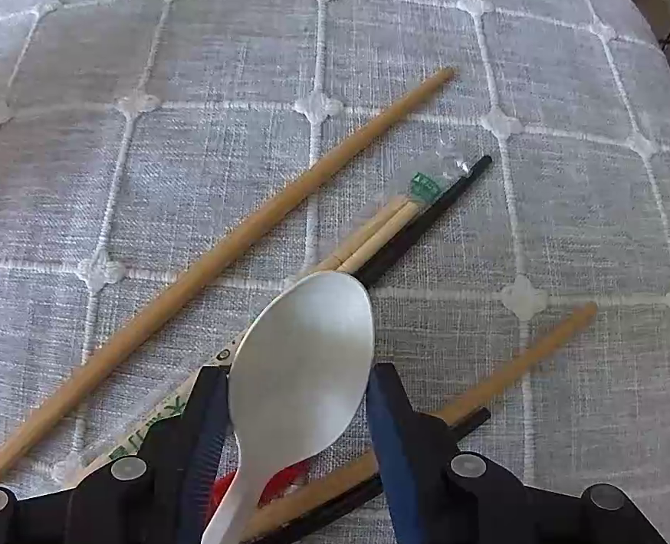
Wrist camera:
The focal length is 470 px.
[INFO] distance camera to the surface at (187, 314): 14.7 centimeters.
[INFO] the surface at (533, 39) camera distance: 18.9 centimeters.
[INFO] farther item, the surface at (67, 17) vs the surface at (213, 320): The surface at (67, 17).
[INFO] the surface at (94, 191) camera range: 15.8 centimeters.
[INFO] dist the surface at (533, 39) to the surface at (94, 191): 20.3 centimeters.
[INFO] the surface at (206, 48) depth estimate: 18.0 centimeters.
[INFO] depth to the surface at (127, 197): 15.8 centimeters.
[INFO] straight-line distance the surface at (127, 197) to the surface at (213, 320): 5.7 centimeters.
